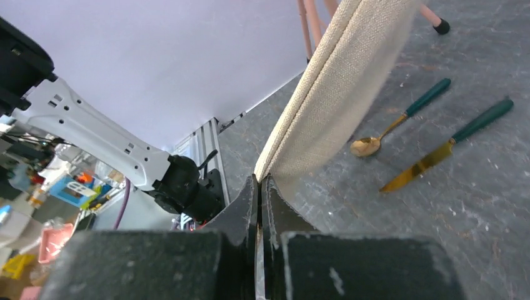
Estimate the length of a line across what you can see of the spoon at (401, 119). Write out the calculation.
Real size ≈ 17.0 cm
Endpoints: (354, 154), (445, 89)
Size in the image = sqrt((445 - 354)^2 + (154 - 89)^2) = 112 px
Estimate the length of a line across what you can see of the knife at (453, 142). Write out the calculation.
Real size ≈ 18.9 cm
Endpoints: (388, 191), (511, 100)
Size in the image = sqrt((511 - 388)^2 + (191 - 100)^2) = 153 px
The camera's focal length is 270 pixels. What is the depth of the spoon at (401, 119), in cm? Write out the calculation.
Distance = focal length * real size / size in the image = 270 * 17.0 / 112 = 41.0 cm
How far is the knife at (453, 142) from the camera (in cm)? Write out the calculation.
Distance = focal length * real size / size in the image = 270 * 18.9 / 153 = 33.4 cm
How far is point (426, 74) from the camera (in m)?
0.448
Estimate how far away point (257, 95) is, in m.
0.770
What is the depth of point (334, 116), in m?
0.149
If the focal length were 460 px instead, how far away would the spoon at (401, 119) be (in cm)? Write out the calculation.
Distance = focal length * real size / size in the image = 460 * 17.0 / 112 = 69.8 cm
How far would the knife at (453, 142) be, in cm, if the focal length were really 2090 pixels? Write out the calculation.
Distance = focal length * real size / size in the image = 2090 * 18.9 / 153 = 258.2 cm
